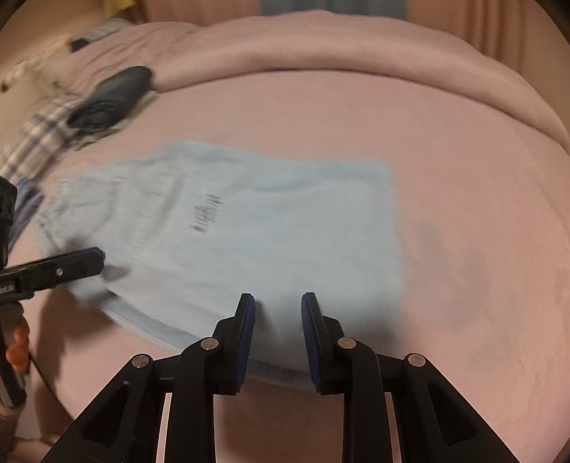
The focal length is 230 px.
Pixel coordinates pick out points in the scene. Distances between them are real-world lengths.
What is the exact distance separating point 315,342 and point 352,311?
5.9 cm

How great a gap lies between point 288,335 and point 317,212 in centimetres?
9.6

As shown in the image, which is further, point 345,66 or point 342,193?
point 345,66

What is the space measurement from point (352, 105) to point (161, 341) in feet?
1.208

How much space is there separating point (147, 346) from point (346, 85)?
45.9 centimetres

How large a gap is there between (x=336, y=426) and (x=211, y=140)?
324 mm

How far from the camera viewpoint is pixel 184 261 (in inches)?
6.96

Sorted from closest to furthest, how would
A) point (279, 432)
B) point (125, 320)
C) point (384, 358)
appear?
point (384, 358)
point (279, 432)
point (125, 320)

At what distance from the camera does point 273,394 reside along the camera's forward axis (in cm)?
11.3

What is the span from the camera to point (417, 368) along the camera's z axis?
2.40 inches

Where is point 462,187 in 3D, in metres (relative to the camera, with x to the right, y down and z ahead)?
(0.187, -0.048, 0.189)

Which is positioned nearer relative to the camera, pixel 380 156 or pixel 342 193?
pixel 342 193

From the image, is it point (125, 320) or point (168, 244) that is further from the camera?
point (168, 244)

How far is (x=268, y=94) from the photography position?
1.172 feet

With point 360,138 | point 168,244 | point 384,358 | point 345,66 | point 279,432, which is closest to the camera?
point 384,358

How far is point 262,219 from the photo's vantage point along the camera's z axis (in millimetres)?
188

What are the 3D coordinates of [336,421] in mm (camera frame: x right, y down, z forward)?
(30, 109, 99)

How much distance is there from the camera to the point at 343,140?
0.250 metres

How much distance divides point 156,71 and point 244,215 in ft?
1.947

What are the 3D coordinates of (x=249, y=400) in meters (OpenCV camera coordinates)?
(-0.021, 0.101, 0.111)

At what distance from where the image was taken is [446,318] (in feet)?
0.405

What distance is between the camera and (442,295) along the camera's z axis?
0.439 feet

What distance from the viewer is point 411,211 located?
18.0 centimetres
